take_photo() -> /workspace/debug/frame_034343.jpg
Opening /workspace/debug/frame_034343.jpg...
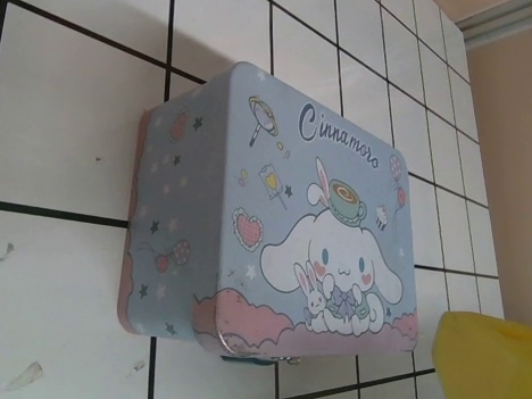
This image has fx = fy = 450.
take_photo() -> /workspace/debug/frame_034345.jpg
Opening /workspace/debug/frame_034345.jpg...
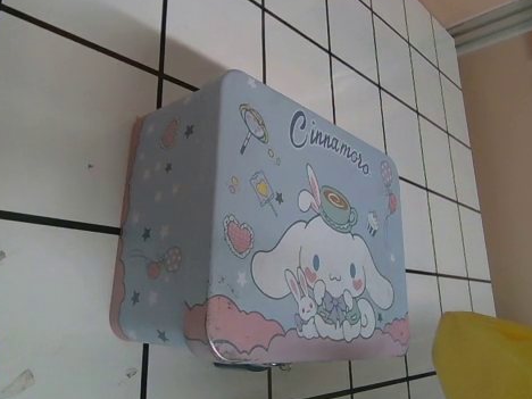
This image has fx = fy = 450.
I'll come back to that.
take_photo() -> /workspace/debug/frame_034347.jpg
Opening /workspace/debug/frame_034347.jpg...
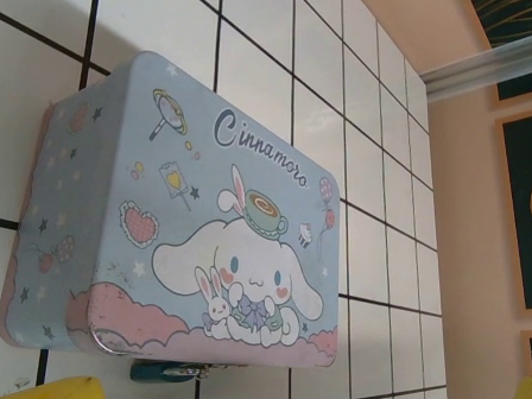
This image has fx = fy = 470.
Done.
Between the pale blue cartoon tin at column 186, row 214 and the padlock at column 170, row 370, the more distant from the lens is the padlock.
